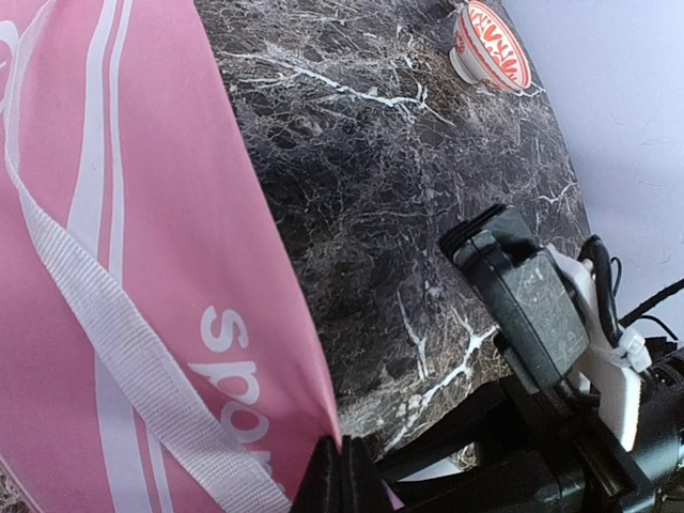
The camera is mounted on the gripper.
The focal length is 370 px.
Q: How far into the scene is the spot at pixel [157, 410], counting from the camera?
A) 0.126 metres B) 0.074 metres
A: A
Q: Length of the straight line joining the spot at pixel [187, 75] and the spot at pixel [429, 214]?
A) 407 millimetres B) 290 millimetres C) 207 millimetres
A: C
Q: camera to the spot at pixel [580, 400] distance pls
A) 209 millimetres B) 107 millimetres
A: B
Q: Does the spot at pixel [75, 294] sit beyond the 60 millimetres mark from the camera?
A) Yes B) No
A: A
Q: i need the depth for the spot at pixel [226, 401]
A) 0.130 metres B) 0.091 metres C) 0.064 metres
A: A
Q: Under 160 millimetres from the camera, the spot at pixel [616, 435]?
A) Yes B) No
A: A
